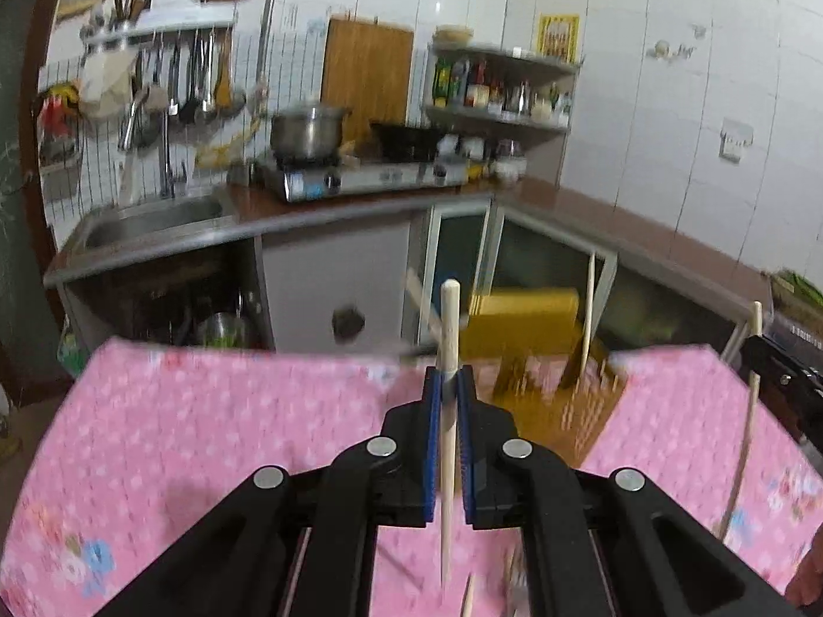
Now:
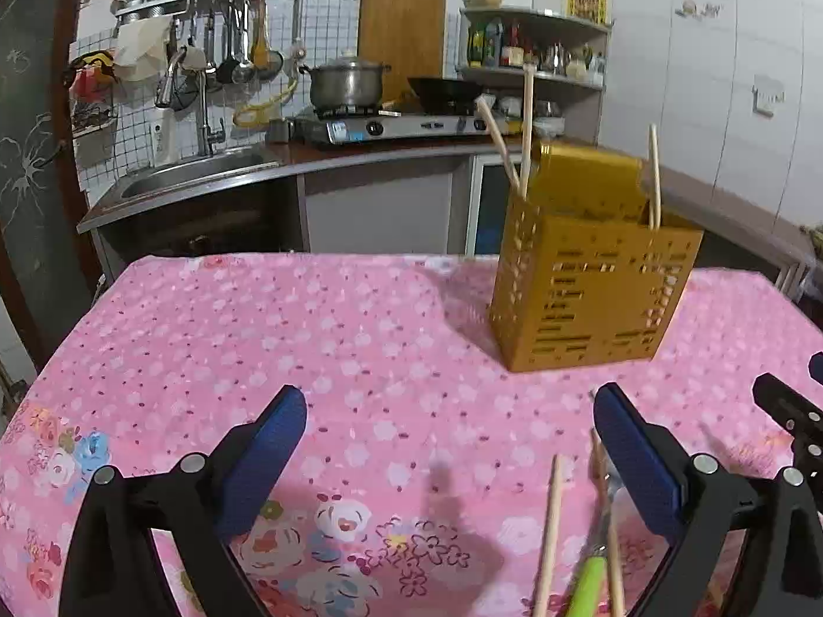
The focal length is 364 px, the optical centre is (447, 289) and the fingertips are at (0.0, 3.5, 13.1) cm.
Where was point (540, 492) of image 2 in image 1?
[455, 604]
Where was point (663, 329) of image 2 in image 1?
[591, 443]
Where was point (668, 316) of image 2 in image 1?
[597, 430]
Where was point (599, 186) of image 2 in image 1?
[530, 331]
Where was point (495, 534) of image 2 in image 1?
out of view
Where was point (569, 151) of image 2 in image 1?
[499, 307]
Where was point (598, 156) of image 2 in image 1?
[530, 305]
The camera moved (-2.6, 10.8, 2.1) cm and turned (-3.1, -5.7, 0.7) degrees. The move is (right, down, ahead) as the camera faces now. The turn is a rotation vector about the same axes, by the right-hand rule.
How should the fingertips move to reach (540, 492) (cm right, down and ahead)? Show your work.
Match in image 1: (455, 604)
Lens distortion: too large to triangulate
Depth ≈ 19.0 cm
Right of the camera ≈ 5.6 cm
Down from the camera ≈ 12.3 cm
Offset = (right, down, depth) - fingertips = (5.6, 12.3, 19.0) - (0.0, 3.5, 13.1) = (5.6, 8.8, 5.9) cm
Would closing now pinch that exact spot? no
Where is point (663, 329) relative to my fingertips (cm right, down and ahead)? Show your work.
Match in image 1: (591, 443)
Lens distortion: too large to triangulate
Depth ≈ 28.8 cm
Right of the camera ≈ 19.7 cm
Down from the camera ≈ 3.7 cm
Offset = (right, down, depth) - fingertips = (19.7, 3.7, 28.8) - (0.0, 3.5, 13.1) = (19.7, 0.2, 15.7) cm
Would closing now pinch that exact spot? no
